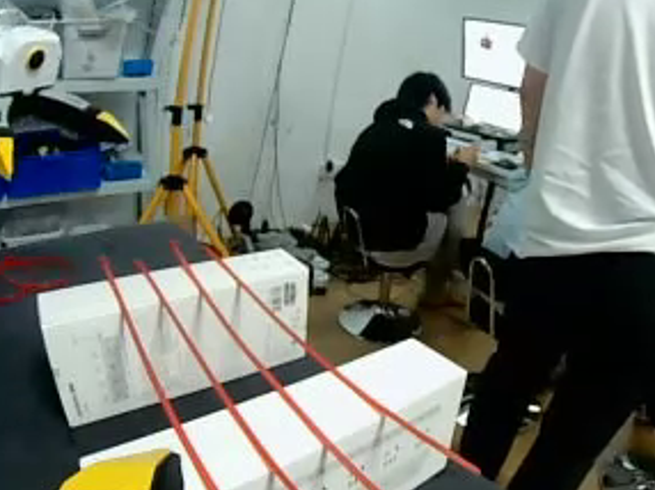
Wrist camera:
**Estimate the camera's range to the spot at (x=379, y=298). Tell me briefly.**
2.25 meters from the camera.

**Could you tell me how far apart the spot at (x=237, y=198) and the spot at (x=342, y=120) really are? Tell me briefly.**
0.86 meters or so.

**Which is further into the scene, the spot at (x=514, y=83) or the spot at (x=269, y=342)? Tell me briefly.**
The spot at (x=514, y=83).

**Tell me if the spot at (x=237, y=198) is farther away than the spot at (x=161, y=307). Yes or no?**
Yes.

**Has the spot at (x=477, y=250) got more than 2.6 meters of space between it and the camera? Yes or no?**
No.

